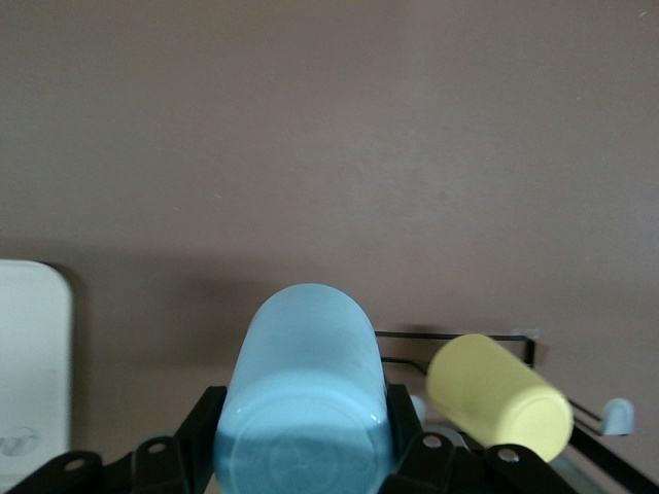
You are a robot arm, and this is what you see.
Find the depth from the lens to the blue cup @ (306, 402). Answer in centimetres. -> I'd say 12.1 centimetres.
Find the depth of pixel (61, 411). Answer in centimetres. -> I'd say 37.2 centimetres.
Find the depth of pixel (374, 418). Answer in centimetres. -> I'd say 12.3 centimetres.
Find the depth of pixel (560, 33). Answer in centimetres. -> I'd say 40.4 centimetres.
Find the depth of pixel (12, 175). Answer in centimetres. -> I'd say 35.0 centimetres.
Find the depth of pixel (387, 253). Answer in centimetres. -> I'd say 40.1 centimetres.
